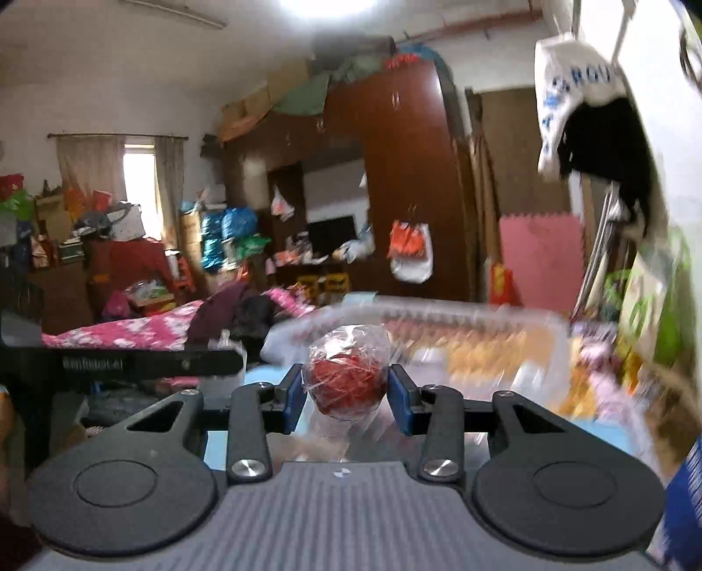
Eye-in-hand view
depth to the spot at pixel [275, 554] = 3.4 centimetres
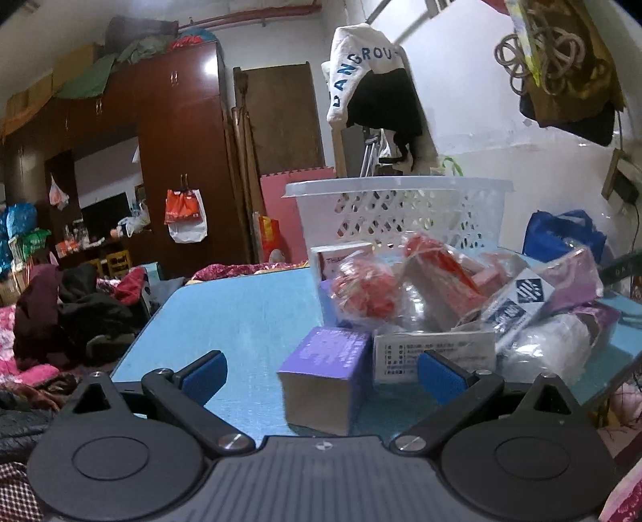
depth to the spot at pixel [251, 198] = 256.2 centimetres
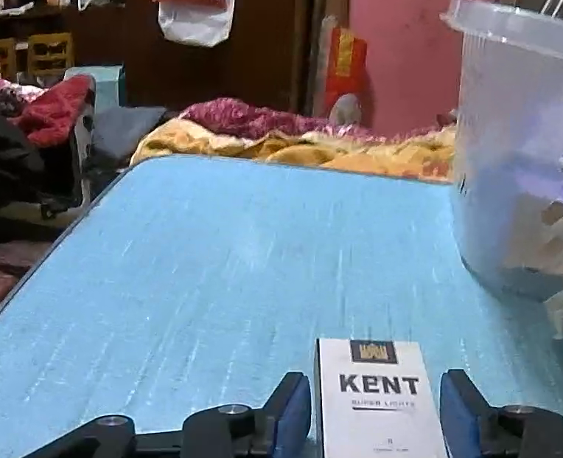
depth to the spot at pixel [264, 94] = 236.5 centimetres
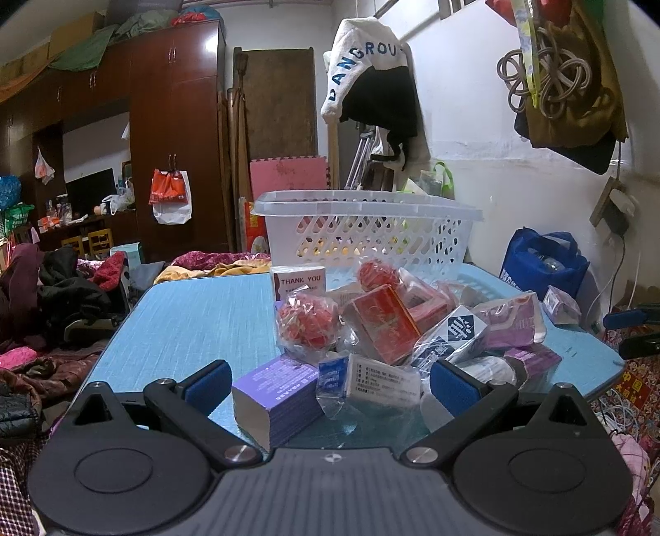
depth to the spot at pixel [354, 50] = 104.6 centimetres
